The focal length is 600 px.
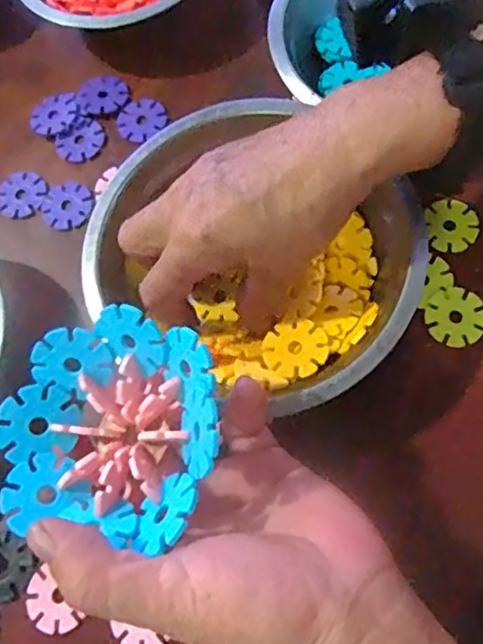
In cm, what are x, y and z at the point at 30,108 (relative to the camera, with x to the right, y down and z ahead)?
(-13.9, -14.2, 39.8)

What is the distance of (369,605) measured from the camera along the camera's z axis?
198 millimetres

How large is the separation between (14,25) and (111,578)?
0.380 metres

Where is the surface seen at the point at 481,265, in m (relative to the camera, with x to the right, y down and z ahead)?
(0.131, -0.031, 0.320)

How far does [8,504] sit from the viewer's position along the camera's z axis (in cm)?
23.3

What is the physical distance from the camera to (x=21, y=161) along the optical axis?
386 mm

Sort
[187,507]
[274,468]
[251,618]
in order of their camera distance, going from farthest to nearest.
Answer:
[274,468], [187,507], [251,618]

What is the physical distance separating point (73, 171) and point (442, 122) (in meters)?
0.236

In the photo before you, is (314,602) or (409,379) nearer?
(314,602)

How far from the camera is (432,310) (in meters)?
0.315

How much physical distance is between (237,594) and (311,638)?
1.03 inches

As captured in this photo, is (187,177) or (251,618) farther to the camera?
(187,177)

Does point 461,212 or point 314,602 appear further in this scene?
point 461,212

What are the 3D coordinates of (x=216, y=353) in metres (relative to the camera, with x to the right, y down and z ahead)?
(-0.012, 0.015, 0.300)

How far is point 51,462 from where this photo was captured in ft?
0.804

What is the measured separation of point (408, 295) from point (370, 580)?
12.7 cm

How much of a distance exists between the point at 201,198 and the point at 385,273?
11.1cm

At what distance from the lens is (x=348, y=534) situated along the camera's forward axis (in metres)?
0.216

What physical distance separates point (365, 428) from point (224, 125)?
0.584ft

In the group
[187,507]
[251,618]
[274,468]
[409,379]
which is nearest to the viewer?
[251,618]

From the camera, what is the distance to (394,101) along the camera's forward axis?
0.778ft

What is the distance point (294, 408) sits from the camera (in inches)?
10.58

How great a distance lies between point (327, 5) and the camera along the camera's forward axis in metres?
0.355
